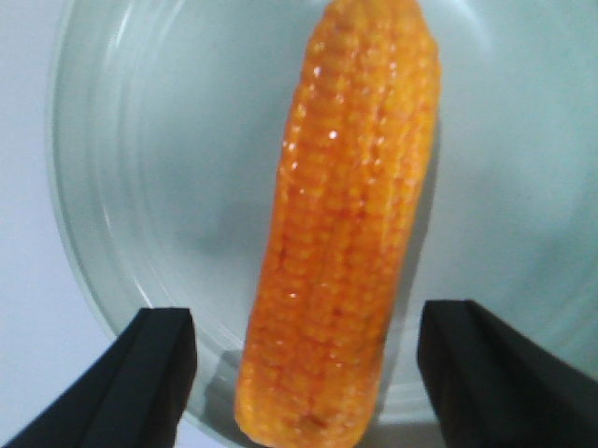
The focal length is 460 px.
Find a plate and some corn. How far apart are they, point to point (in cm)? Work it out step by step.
Plate: at (141, 187), depth: about 16.7 cm
Corn: at (350, 234), depth: about 11.6 cm
Gap across the image: about 7.1 cm
Depth gap = 16.7 - 11.6 = 5.1 cm
Straight-line distance = sqrt(gap across the image^2 + depth gap^2) = sqrt(7.1^2 + 5.1^2) = 8.7 cm
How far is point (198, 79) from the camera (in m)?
0.159
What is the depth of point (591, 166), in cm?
13.2
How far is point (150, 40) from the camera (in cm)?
15.8
